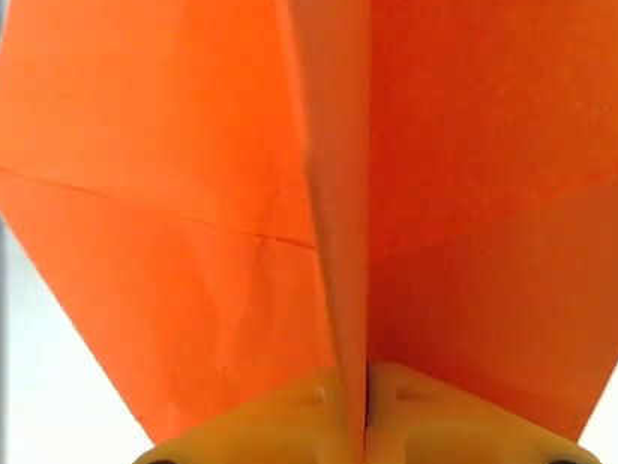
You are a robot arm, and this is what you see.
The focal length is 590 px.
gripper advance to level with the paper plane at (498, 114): 3.7 cm
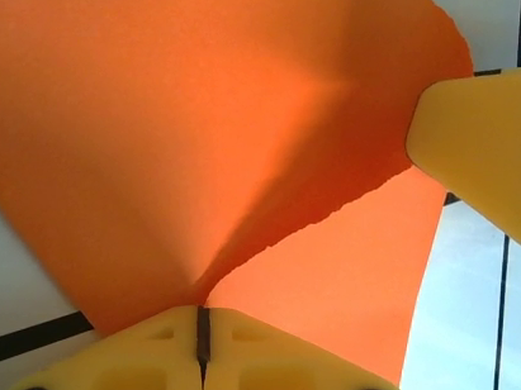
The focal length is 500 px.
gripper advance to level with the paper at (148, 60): 1.3 cm
